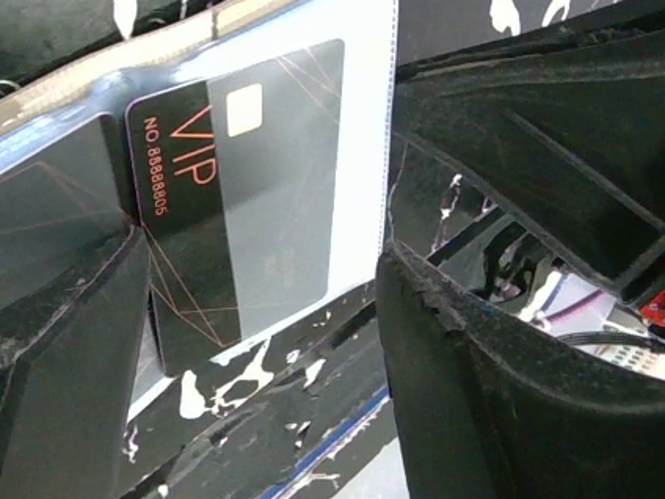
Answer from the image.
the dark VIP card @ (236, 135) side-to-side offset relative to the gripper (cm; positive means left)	+0.5
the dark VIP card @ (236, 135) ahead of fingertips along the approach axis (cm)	2.1
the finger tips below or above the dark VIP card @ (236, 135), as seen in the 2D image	below
